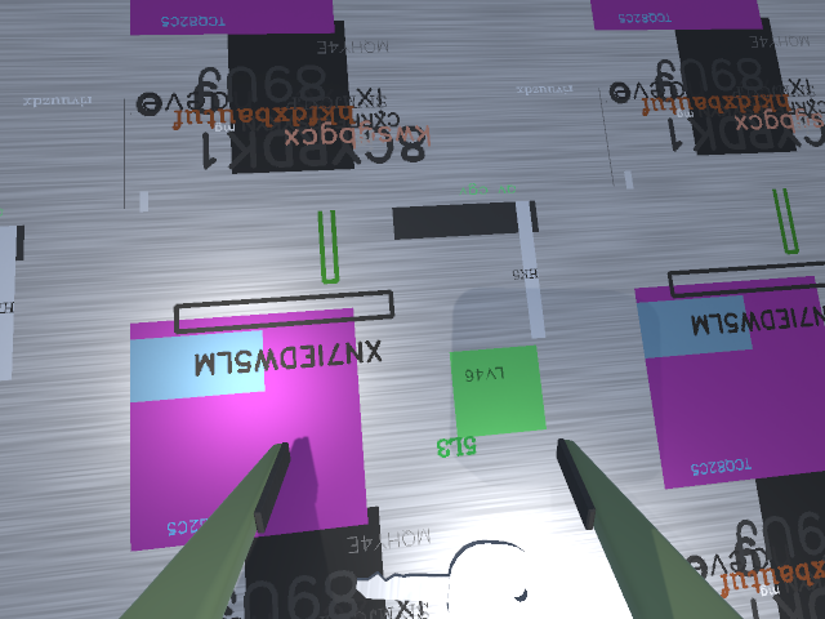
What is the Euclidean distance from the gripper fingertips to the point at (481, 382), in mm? 30 millimeters
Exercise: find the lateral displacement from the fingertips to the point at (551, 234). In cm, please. 4 centimeters to the right
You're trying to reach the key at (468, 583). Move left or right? Right
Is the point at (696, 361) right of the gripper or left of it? Right
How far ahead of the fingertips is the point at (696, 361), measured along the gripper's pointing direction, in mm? 33 millimeters
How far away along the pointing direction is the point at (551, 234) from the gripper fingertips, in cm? 5 centimeters
